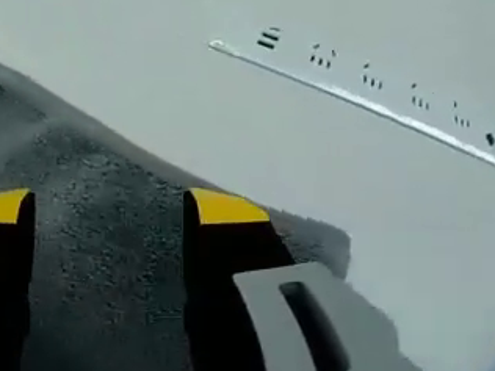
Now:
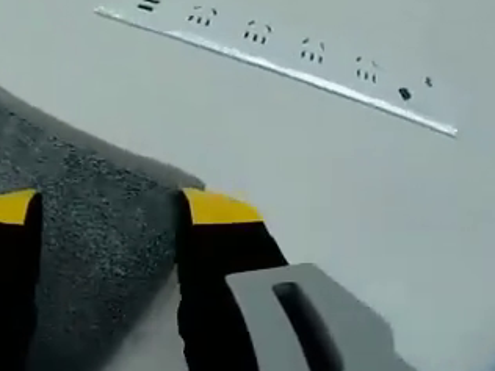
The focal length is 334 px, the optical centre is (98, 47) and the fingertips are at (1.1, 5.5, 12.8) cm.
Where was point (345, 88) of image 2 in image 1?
[414, 121]
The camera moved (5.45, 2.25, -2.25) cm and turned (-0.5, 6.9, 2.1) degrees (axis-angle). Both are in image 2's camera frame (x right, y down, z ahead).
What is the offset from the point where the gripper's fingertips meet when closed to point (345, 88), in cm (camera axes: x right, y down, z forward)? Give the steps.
Match in image 1: (414, 121)
Lens distortion: too large to triangulate
Estimated depth ~ 16.6 cm
Right of the camera ~ 15.4 cm
Down from the camera ~ 2.6 cm
Offset = (right, down, depth) - fingertips = (15.4, 2.6, 16.6) - (1.1, 5.5, 12.8) = (14.3, -2.9, 3.8) cm
Is that point where the fingertips would close? no
